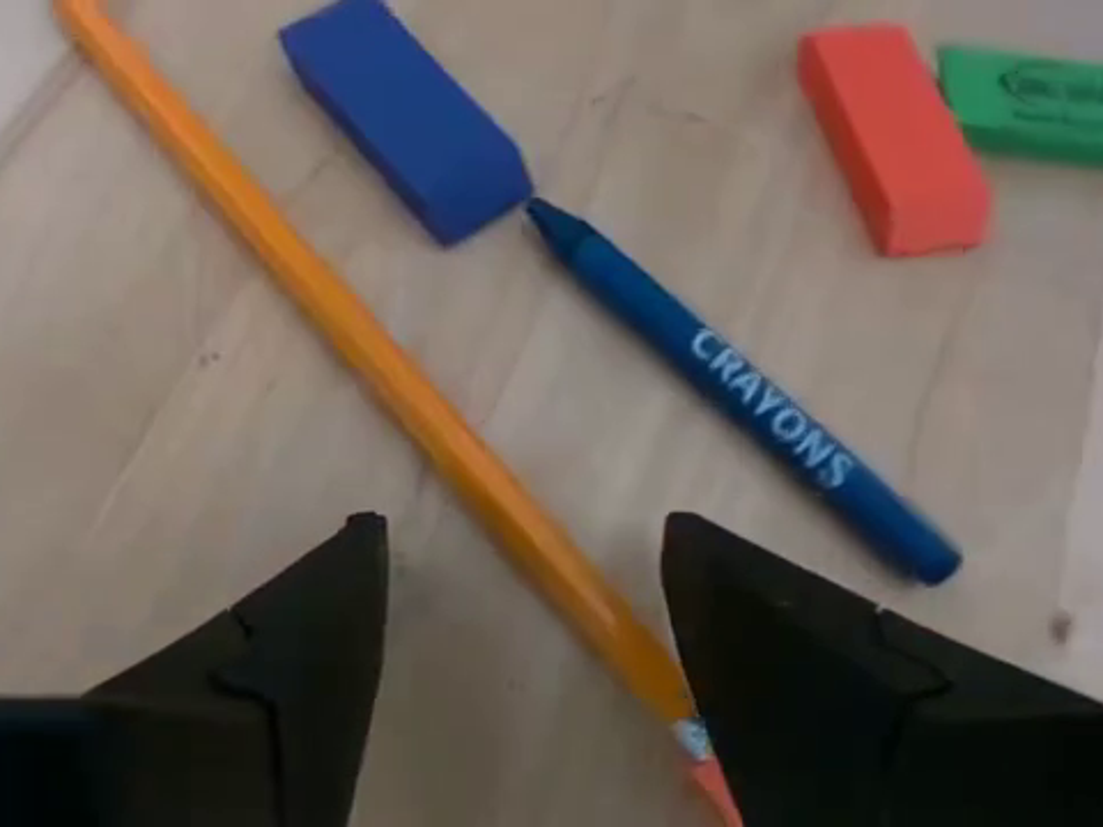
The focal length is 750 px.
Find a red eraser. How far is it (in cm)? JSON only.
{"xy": [892, 134], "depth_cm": 14.0}
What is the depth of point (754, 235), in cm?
13.7
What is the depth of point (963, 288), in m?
0.14
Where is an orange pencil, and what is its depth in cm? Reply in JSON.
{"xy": [400, 393], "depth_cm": 11.9}
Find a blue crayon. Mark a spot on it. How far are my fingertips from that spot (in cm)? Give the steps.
Where the fingertips would meet: at (525, 542), depth ≈ 10.9 cm
Blue crayon: at (750, 426), depth ≈ 12.2 cm
Forward = object depth - fingertip depth = 12.2 - 10.9 = 1.3 cm
Right of the fingertips ≈ 3.8 cm
Down from the fingertips ≈ -1.7 cm
Distance = √(forward² + right² + down²) = √(1.3² + 3.8² + (-1.7)²) = 4.4 cm
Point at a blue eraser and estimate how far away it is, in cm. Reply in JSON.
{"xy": [400, 116], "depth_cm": 13.0}
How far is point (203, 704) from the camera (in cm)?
5.6
